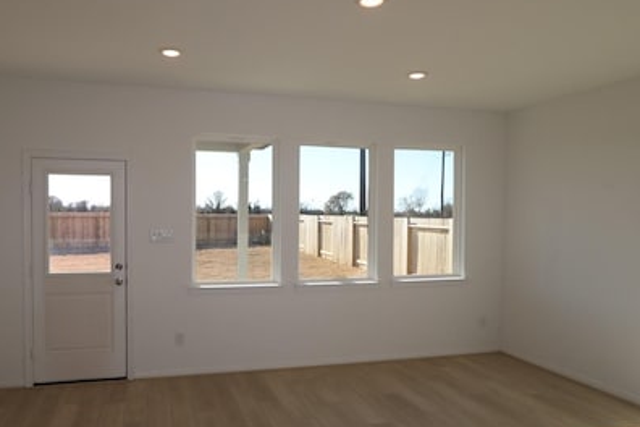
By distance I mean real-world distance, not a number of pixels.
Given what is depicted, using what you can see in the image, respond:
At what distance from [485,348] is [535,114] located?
268 centimetres

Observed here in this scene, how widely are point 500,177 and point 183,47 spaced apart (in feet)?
12.9

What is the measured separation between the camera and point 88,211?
416cm

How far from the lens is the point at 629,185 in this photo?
433 centimetres

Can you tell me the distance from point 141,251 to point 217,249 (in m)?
0.76

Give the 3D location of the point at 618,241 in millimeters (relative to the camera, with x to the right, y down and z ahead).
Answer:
(2618, 256, 4409)

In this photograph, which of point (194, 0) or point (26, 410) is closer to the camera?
point (194, 0)

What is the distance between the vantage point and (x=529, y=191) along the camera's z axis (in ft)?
17.6

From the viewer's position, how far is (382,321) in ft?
16.9

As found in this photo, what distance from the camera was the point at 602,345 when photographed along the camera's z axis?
4516 millimetres

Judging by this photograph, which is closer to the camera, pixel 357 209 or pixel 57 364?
pixel 57 364

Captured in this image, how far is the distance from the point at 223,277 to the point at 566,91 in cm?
382

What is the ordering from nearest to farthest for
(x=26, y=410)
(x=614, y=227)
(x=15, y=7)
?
1. (x=15, y=7)
2. (x=26, y=410)
3. (x=614, y=227)

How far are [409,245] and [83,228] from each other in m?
3.45

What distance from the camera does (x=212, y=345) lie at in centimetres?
451

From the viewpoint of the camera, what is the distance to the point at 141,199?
429 cm

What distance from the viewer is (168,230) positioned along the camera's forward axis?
172 inches

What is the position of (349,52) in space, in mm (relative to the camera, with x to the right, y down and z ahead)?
(204, -1172, 3465)

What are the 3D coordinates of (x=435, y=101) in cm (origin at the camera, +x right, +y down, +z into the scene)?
(119, -118, 508)

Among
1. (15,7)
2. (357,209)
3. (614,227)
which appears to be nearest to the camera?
(15,7)

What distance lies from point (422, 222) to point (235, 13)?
348cm

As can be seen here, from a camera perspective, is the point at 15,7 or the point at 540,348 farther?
the point at 540,348

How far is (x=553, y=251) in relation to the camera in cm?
505
